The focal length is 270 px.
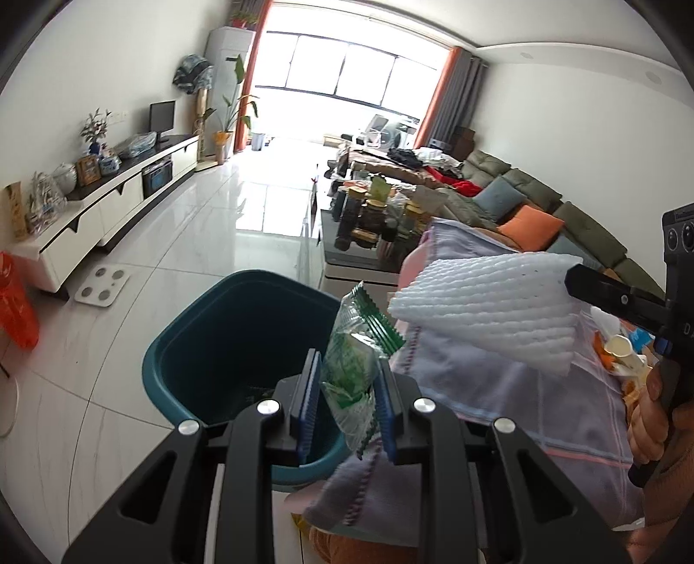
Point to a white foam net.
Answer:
(490,308)

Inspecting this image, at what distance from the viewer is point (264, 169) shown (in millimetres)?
2661

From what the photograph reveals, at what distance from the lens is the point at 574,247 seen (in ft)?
4.221

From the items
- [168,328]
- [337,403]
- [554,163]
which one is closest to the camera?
[337,403]

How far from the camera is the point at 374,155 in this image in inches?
99.81

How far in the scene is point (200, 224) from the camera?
1.548 m

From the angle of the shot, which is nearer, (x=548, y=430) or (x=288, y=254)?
(x=548, y=430)

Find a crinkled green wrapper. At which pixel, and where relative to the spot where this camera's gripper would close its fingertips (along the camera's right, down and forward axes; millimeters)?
(354, 354), offset (3, -7, -19)

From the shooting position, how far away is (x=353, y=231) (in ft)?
3.426

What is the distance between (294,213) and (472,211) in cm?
137.0

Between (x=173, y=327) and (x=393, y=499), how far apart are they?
229 millimetres

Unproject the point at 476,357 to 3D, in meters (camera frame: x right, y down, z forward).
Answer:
(0.102, 0.055, 0.192)

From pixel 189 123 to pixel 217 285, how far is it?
3.031m

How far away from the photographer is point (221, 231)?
1.559 m

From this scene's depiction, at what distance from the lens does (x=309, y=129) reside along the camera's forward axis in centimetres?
403.1

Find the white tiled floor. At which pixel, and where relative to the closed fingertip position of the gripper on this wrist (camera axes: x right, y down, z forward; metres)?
[187,243], offset (-0.957, -0.303, 1.232)

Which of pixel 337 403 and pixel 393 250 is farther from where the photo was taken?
pixel 393 250

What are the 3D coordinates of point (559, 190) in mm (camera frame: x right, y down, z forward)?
(1890, -881, 1723)

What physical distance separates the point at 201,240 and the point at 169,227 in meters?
0.315

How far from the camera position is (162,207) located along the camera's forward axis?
159.9 cm

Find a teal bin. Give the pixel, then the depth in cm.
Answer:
[182,360], 22.7 cm

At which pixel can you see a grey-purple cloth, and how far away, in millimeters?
(512, 391), 170 millimeters
